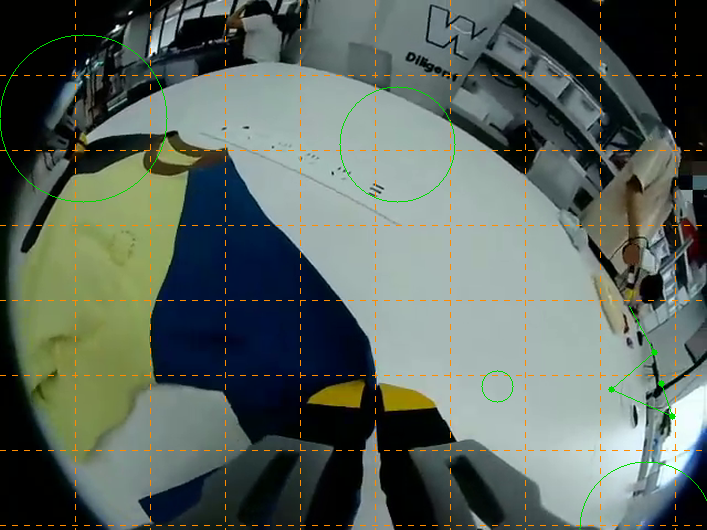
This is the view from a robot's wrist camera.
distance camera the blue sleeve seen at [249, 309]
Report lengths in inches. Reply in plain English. Its depth is about 4.9 inches.
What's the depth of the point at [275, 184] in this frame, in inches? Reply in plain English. The camera is 7.6 inches from the point at [275, 184].
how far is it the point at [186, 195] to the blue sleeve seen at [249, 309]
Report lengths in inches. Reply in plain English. Close to 5.1 inches.
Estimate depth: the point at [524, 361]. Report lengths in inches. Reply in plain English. Depth: 7.3 inches.
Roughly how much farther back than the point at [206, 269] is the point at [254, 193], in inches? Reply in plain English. It's 2.1 inches farther away.
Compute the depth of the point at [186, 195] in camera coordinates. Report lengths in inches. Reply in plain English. Roughly 5.9 inches from the viewpoint.
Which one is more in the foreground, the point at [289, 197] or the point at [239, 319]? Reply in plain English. It looks like the point at [239, 319] is nearer.
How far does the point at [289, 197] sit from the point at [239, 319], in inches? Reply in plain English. approx 4.7 inches
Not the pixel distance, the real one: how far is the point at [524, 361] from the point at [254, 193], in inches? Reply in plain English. Straight line: 11.9 inches.
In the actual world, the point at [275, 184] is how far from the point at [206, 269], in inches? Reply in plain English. Just about 4.2 inches.
